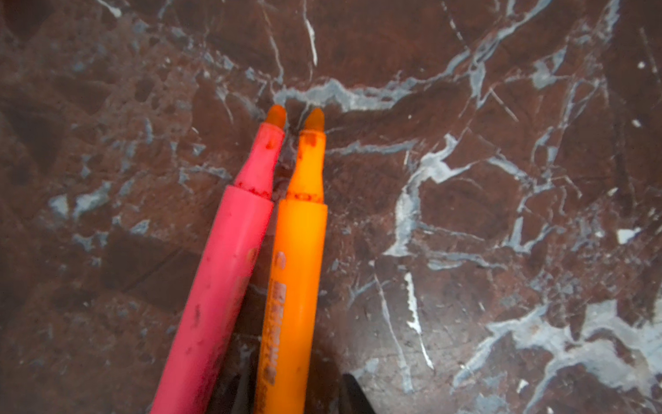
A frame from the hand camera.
Say whether the spot at pixel (596, 81) is located less than 5cm from the camera that shot this.
[1] Yes
[2] No
Answer: 2
Tell me how far into the scene the spot at pixel (208, 186) sits, measured from the camera.
[1] 18.5cm
[2] 9.2cm
[3] 4.5cm
Answer: 2
Depth-wise, the spot at pixel (413, 344) or the spot at pixel (190, 378): which comes first?
[1] the spot at pixel (413, 344)
[2] the spot at pixel (190, 378)
Answer: 2
What is the distance between the camera and the spot at pixel (206, 315)?
[1] 7.8cm
[2] 14.0cm
Answer: 1
camera to the spot at pixel (381, 99) distance pls
[1] 2.7cm
[2] 4.2cm
[3] 6.5cm
[4] 10.2cm
Answer: 4
How much distance separates the camera from the spot at pixel (55, 136)?
[1] 16.3cm
[2] 8.3cm
Answer: 2
Between the spot at pixel (208, 186) and the spot at pixel (413, 344), how far is it?
[1] 8.4cm
[2] 14.1cm
[3] 2.9cm
[4] 5.0cm
Answer: 1
